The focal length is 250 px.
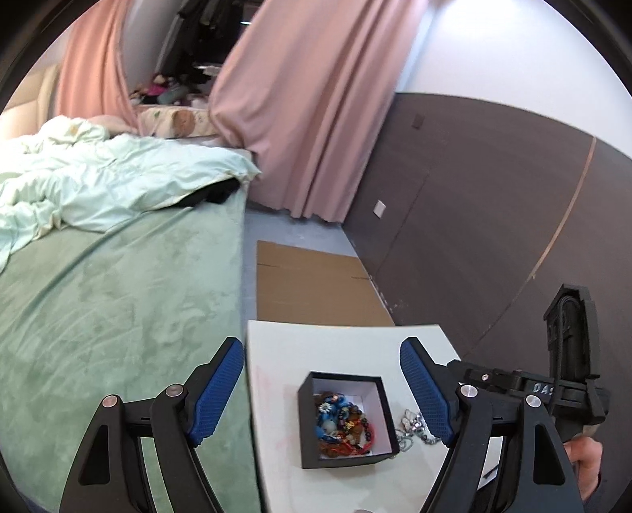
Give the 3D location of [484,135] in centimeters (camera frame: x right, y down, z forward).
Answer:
(72.1, -54.4, 79.7)

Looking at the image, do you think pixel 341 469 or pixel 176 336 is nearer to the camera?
pixel 341 469

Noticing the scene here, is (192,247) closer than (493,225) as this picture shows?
Yes

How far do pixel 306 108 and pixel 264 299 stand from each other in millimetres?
1180

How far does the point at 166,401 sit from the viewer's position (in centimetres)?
6.3

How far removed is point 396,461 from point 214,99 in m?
1.707

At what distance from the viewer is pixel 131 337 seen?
0.276 meters

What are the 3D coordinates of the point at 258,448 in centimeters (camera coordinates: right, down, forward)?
(-7.1, 22.6, 22.3)

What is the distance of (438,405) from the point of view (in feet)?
0.219

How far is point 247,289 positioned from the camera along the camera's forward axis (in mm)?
1109

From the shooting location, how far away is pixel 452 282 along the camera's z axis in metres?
0.918

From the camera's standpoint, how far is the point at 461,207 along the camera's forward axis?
0.921 metres

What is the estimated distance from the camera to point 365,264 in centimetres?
159.7

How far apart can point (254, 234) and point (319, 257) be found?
0.436m

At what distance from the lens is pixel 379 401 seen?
282mm

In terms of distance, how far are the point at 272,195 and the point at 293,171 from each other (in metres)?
0.232

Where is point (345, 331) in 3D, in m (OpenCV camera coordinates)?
(0.055, 0.139, 0.445)

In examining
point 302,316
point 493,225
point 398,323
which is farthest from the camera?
point 398,323

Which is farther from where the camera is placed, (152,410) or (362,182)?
(362,182)

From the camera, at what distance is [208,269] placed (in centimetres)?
46.8

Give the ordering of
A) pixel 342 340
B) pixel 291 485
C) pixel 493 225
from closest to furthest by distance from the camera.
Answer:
pixel 291 485 → pixel 342 340 → pixel 493 225

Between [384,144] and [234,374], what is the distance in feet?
5.813

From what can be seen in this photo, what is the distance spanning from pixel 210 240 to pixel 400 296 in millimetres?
986
